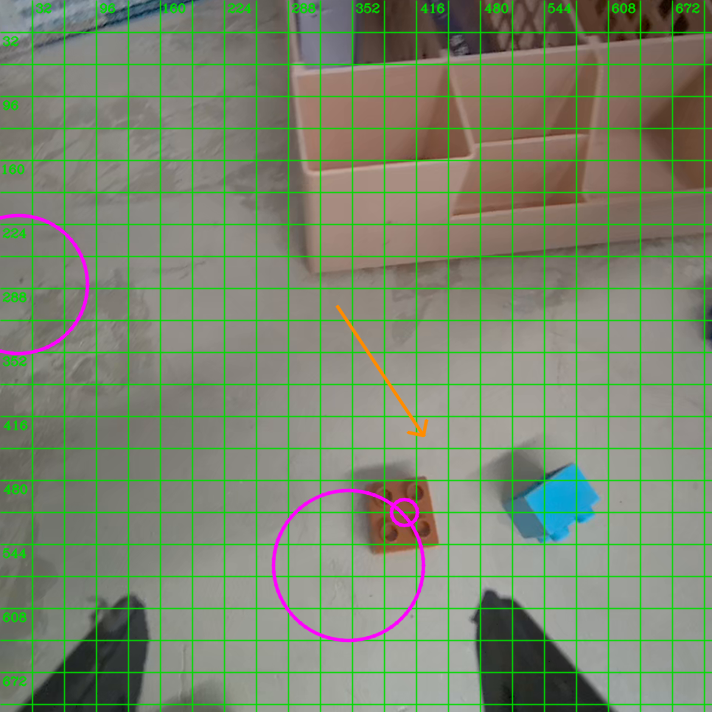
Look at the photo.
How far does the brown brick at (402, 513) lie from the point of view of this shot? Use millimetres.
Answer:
242
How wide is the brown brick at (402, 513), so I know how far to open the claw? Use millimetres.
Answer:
32
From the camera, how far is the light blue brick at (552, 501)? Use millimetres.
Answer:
233
